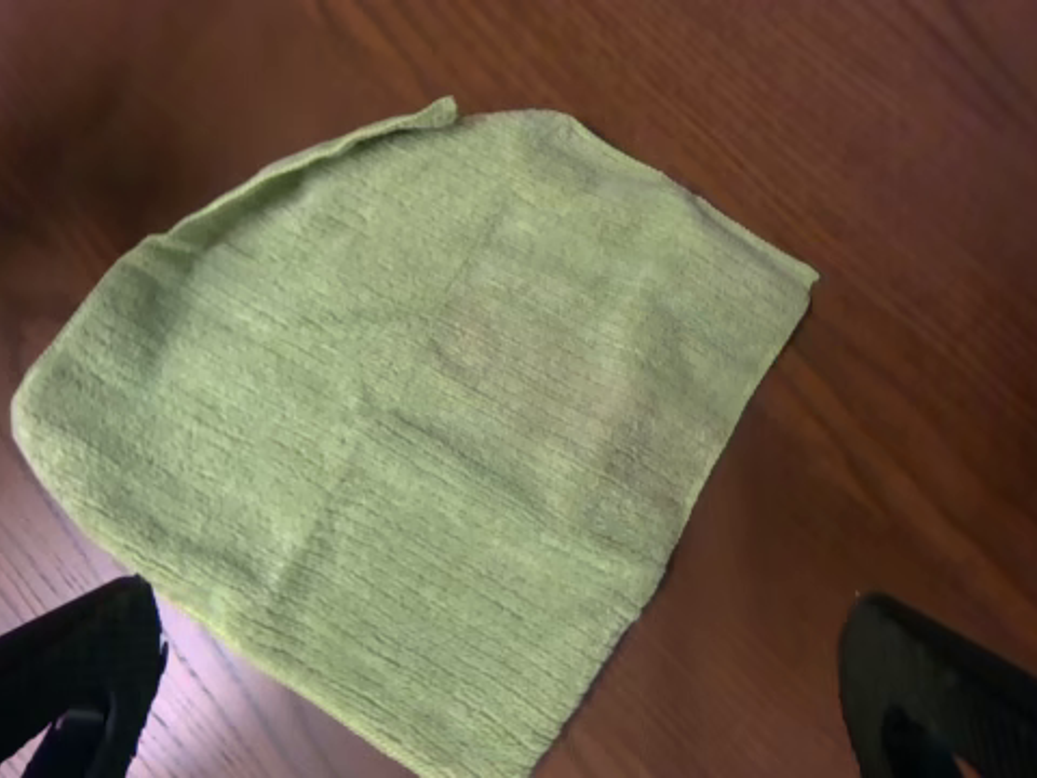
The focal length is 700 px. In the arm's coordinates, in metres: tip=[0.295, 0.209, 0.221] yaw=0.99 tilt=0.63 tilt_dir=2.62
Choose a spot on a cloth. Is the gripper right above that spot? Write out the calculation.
Cloth: at (379, 407)
Spot straight below the gripper: (518, 565)
Error right in the picture ≈ -0.066 m
Error up in the picture ≈ 0.073 m
Picture right, in the arm's axes = (cos(yaw), sin(yaw)) = (cos(0.99), sin(0.99)) = (0.549, 0.836)
Picture up, in the arm's axes = (-sin(yaw), cos(yaw)) = (-0.836, 0.549)
Move = error right × picture right + error up × picture up = -0.066 × (0.549, 0.836) + 0.073 × (-0.836, 0.549) = (-0.097, -0.015) m
New position = tip + move = (0.295, 0.209) + (-0.097, -0.015) = (0.198, 0.194) m
Distance to move = √((-0.097)² + (-0.015)²) = 0.098 m
Lined up (within 0.02 m)? 0.098 ≥ 0.02, so no
